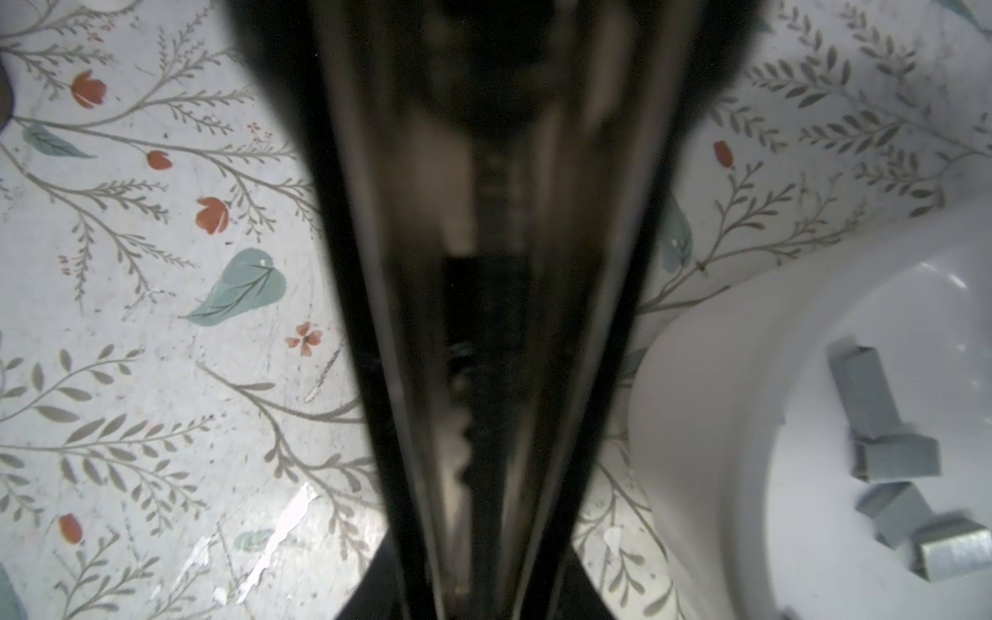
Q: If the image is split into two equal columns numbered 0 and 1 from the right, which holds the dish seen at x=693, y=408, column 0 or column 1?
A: column 0
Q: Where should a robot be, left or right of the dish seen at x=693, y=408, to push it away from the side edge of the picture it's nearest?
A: right
